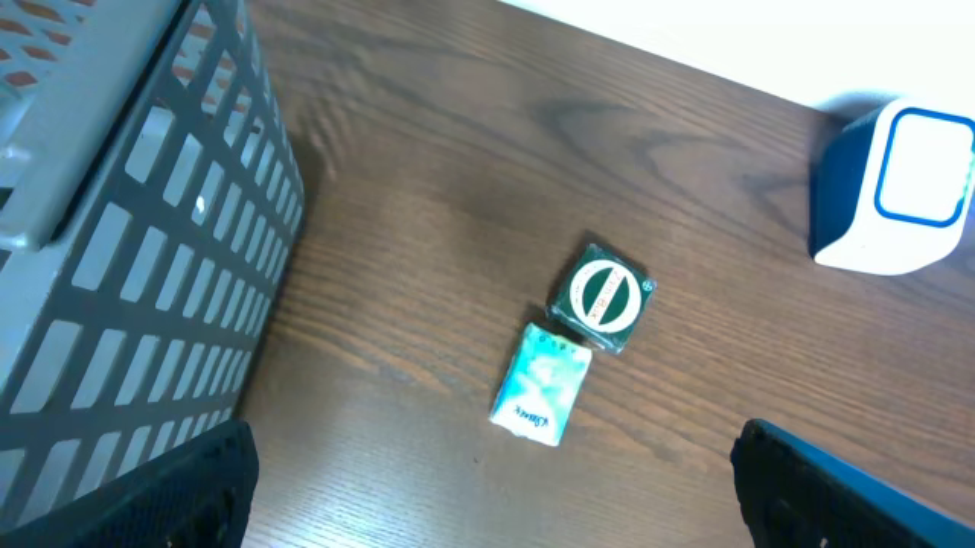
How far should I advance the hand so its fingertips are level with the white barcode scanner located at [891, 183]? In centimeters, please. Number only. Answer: 29.4
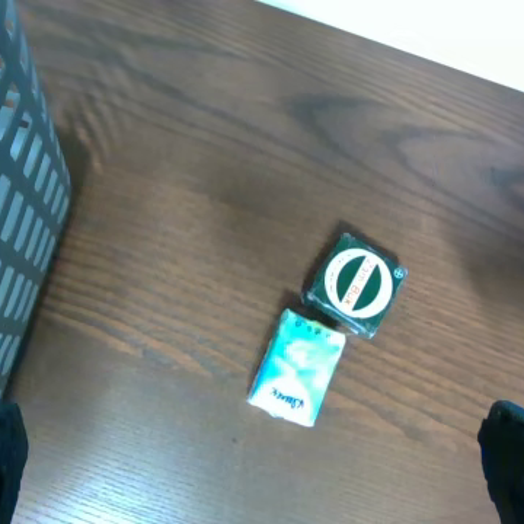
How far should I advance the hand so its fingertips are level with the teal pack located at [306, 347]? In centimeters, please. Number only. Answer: 22.0
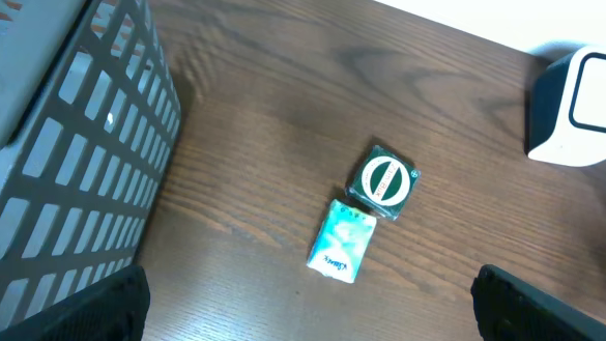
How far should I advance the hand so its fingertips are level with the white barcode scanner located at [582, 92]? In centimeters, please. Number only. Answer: 29.9
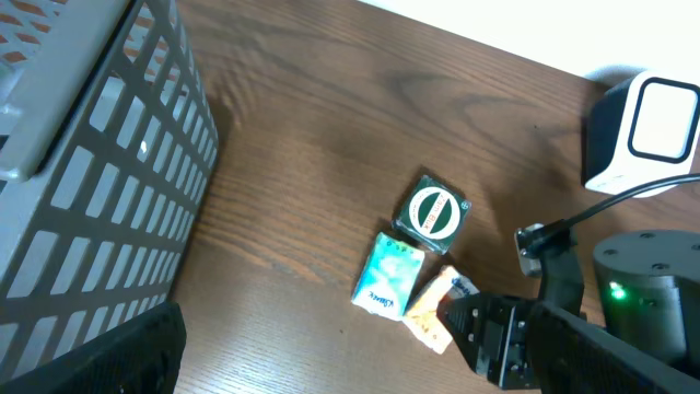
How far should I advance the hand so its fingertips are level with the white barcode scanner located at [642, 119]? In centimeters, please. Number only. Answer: 29.9
